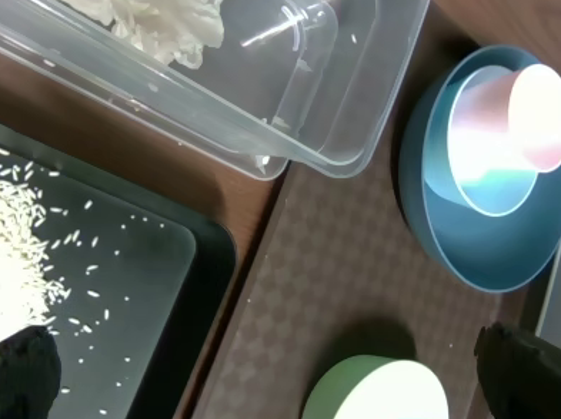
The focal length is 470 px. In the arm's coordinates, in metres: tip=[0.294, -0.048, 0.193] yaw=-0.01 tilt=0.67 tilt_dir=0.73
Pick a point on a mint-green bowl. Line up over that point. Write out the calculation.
Mint-green bowl: pixel (377, 405)
Where the gripper would land: (88, 235)
Gap right in the image ≈ 0.221 m
Gap up in the image ≈ -0.151 m
Image right, in the arm's axes = (cos(yaw), sin(yaw)) = (cos(-0.01), sin(-0.01)) = (1.000, -0.010)
Image up, in the arm's axes = (-sin(yaw), cos(yaw)) = (0.010, 1.000)
Move = gap right · image right + gap up · image up = 0.221 · (1.000, -0.010) + (-0.151) · (0.010, 1.000) = (0.219, -0.153) m
Goal = tip + move = (0.294, -0.048) + (0.219, -0.153) = (0.513, -0.201) m
Length of the move = √(0.219² + (-0.153)²) = 0.267 m
Already lined up (within 0.02 m)? 0.267 ≥ 0.02, so no
